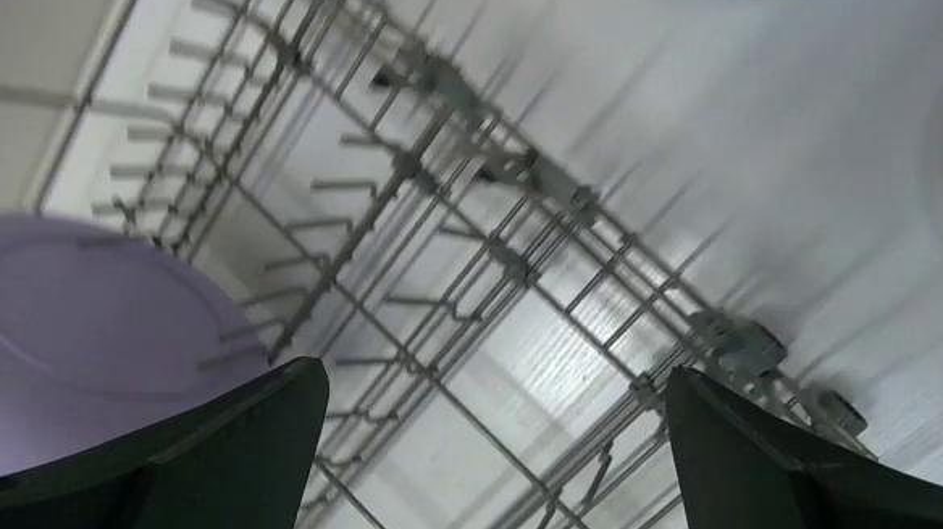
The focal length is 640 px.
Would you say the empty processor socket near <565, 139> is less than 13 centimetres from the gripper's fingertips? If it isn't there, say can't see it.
can't see it
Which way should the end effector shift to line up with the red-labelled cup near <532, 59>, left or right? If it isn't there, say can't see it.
can't see it
